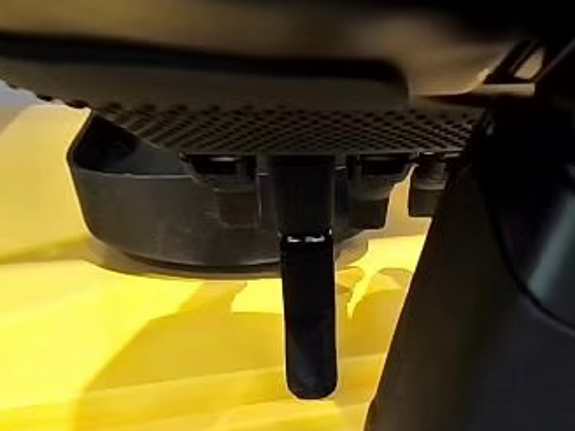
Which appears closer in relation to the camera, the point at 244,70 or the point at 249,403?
the point at 244,70

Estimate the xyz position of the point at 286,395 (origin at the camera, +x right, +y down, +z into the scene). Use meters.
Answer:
(0.000, 0.051, 0.148)

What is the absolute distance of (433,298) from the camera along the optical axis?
80 millimetres

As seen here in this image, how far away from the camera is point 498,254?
6.6 centimetres

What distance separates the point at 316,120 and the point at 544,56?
0.030m

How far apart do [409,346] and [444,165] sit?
0.131 ft

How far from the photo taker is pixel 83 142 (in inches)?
9.70

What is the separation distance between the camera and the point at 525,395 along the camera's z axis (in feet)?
0.216

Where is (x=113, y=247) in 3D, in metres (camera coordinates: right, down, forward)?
(-0.069, 0.014, 0.221)

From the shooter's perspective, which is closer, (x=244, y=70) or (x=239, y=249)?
(x=244, y=70)

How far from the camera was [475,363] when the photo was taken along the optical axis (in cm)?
6.8

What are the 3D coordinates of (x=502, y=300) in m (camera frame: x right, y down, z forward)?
(0.027, 0.011, 0.065)

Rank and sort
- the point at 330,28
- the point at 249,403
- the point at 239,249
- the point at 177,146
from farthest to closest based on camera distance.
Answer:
the point at 239,249 > the point at 249,403 > the point at 177,146 > the point at 330,28

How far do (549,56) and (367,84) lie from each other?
0.020 m

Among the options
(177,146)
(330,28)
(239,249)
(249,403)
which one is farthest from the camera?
(239,249)

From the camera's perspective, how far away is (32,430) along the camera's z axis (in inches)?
5.53

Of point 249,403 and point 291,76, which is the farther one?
point 249,403

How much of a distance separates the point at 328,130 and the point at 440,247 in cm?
2.5

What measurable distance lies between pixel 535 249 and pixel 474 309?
12mm

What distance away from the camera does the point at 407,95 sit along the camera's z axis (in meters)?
0.065

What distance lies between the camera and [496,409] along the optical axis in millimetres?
68

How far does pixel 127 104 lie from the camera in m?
0.072

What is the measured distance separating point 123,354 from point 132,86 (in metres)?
0.113
